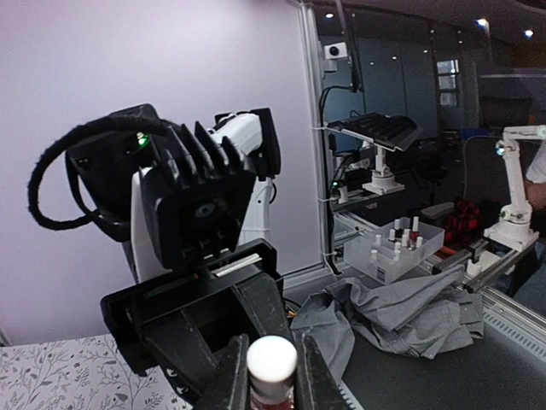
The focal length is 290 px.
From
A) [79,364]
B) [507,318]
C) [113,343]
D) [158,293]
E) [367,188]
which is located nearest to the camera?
[158,293]

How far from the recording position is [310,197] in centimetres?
74.5

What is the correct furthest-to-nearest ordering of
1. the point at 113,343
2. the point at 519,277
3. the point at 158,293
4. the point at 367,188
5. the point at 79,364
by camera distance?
1. the point at 367,188
2. the point at 519,277
3. the point at 113,343
4. the point at 79,364
5. the point at 158,293

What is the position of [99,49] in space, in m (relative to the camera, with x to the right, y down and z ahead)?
(-0.370, -0.327, 0.497)

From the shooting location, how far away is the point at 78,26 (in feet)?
1.522

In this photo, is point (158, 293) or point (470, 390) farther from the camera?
point (470, 390)

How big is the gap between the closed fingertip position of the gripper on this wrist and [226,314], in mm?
50

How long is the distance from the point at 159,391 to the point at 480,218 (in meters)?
1.411

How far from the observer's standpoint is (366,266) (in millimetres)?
731

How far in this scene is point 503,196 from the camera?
1068 millimetres

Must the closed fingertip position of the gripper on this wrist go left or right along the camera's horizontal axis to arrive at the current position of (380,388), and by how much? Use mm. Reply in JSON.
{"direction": "right", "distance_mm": 183}

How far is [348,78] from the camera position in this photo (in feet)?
2.075

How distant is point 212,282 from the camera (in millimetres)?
137

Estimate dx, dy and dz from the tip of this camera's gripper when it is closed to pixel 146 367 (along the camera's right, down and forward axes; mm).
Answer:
(-70, 41, 41)

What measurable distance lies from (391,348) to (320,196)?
1.350 feet

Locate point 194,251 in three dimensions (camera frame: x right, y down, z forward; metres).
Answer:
(-0.029, 0.019, 0.107)

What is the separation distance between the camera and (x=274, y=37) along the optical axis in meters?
0.610

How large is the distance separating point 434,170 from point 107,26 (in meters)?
3.134

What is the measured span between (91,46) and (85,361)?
697mm

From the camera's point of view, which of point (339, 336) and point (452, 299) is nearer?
point (339, 336)

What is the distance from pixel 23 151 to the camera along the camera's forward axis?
49.0cm

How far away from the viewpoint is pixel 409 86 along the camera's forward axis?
145.75 inches

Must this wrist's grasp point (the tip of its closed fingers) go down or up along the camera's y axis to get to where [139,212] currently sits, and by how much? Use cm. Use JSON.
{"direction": "up", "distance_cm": 4.7}

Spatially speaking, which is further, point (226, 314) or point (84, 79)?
point (84, 79)

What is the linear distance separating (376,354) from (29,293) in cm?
83.9

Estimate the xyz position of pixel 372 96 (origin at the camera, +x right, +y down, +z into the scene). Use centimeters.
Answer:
(139.7, -143.5, 364.5)

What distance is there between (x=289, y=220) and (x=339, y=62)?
1.355ft
